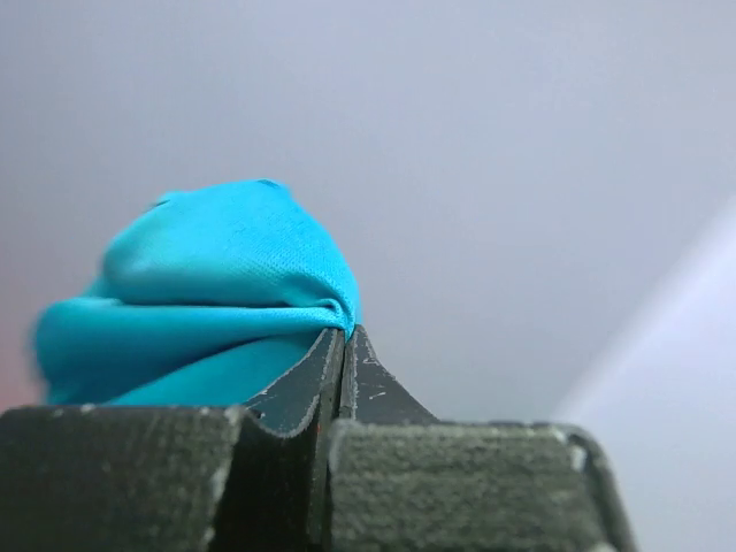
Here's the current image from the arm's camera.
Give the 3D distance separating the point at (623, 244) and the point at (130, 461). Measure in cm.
88.0 cm.
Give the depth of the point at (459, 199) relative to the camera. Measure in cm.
62.4 cm.
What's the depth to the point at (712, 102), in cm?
70.4 cm.
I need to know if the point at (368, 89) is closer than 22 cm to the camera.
No.
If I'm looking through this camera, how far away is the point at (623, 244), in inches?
30.5 in.
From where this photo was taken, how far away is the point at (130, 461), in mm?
31 mm.
